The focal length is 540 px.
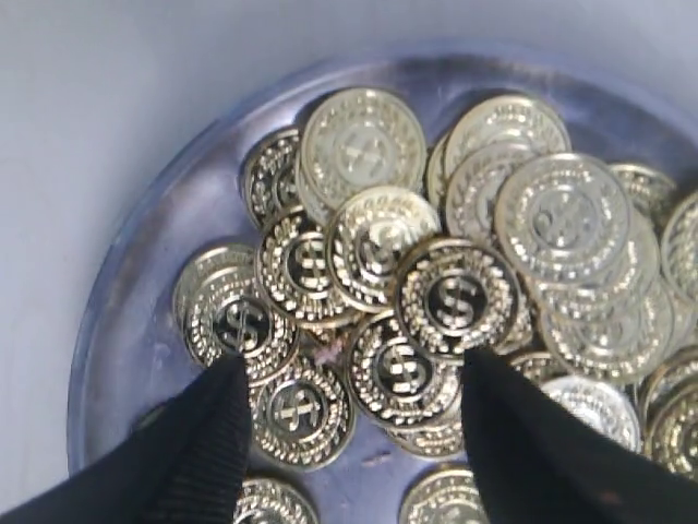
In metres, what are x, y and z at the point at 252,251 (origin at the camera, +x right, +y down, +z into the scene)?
(-0.027, 0.003, 0.155)

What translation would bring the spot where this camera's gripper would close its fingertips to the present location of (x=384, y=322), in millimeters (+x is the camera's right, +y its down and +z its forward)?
(9, -11, 31)

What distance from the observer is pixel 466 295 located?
0.482ft

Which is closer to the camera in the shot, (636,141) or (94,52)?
(636,141)

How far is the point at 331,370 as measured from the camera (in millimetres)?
156

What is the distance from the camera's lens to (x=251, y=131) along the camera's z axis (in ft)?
0.493

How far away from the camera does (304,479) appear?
157 mm

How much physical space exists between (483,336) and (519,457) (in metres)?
0.064

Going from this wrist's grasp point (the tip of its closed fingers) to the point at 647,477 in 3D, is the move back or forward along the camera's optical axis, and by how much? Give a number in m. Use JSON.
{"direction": "back", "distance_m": 0.051}

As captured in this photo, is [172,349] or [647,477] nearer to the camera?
[647,477]

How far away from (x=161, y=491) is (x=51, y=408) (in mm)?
118

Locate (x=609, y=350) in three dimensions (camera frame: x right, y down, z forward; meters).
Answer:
(0.069, 0.029, 0.142)

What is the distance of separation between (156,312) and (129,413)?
30 millimetres

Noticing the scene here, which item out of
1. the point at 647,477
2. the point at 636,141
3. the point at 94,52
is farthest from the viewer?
the point at 94,52

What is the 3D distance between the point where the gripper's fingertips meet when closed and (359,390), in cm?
3.5

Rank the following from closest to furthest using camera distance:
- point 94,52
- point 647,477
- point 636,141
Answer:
point 647,477
point 636,141
point 94,52

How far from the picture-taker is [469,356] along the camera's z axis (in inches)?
4.44

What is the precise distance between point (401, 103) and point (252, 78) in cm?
4.6

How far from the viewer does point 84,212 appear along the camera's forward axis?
164 mm

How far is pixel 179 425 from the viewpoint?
0.087 meters

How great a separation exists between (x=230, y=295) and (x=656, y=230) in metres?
0.114

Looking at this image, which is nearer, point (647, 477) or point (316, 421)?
point (647, 477)

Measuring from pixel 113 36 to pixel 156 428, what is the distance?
0.411ft

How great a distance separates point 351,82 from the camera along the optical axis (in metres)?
0.147

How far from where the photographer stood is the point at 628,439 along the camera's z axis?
145 mm

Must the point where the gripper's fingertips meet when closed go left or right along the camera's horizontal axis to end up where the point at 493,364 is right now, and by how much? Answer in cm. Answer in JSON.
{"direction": "right", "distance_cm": 2.7}

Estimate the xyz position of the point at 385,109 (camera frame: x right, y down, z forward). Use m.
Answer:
(0.010, -0.036, 0.147)
